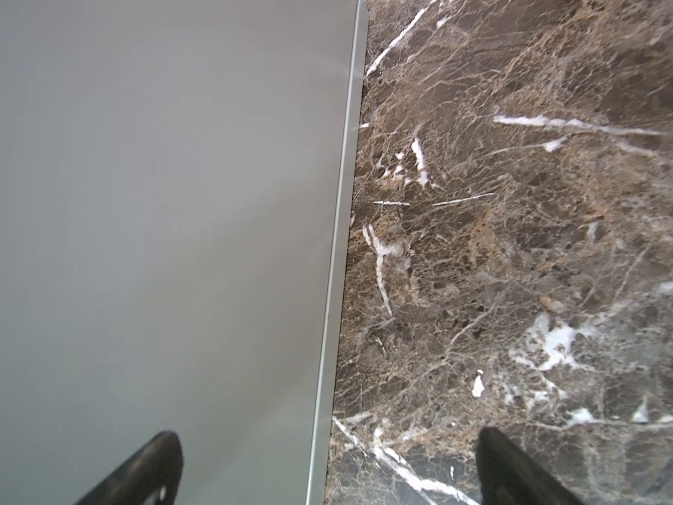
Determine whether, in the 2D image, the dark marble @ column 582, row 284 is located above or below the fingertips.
above

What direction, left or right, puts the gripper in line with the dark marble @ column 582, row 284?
right

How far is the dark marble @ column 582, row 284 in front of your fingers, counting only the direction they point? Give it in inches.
3.3 in

